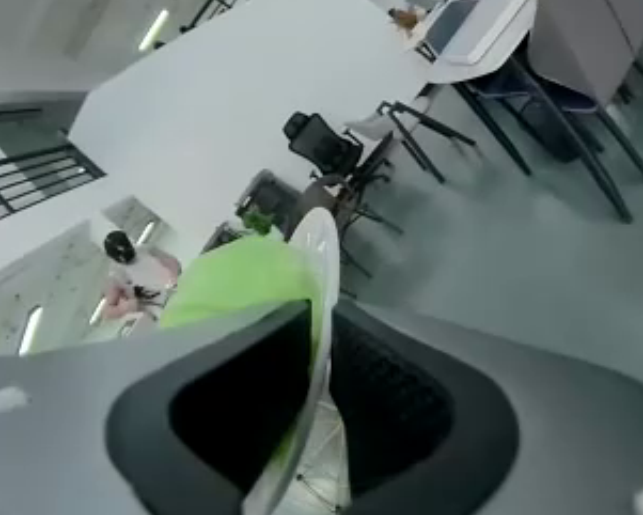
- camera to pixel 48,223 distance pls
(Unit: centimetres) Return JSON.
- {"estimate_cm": 294.1}
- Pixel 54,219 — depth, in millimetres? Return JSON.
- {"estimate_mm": 3032}
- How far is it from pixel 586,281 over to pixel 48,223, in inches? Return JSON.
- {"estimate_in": 170.2}
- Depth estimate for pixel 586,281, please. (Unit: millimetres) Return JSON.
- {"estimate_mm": 982}
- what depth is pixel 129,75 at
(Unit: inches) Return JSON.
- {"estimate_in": 133.8}
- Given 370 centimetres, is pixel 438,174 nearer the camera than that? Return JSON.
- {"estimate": true}
